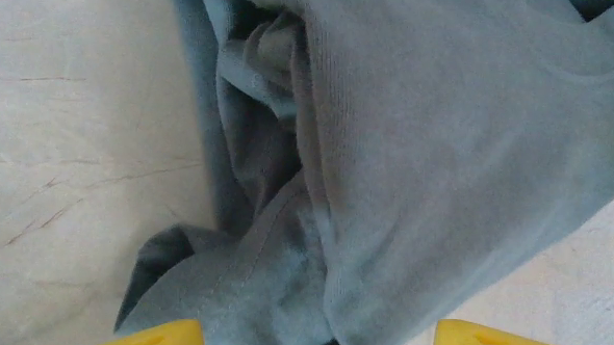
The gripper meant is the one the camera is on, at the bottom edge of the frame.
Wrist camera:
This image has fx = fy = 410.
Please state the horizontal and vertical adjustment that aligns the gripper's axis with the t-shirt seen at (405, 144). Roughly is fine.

right 2 centimetres, up 4 centimetres

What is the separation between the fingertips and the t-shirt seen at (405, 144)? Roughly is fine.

roughly 5 centimetres

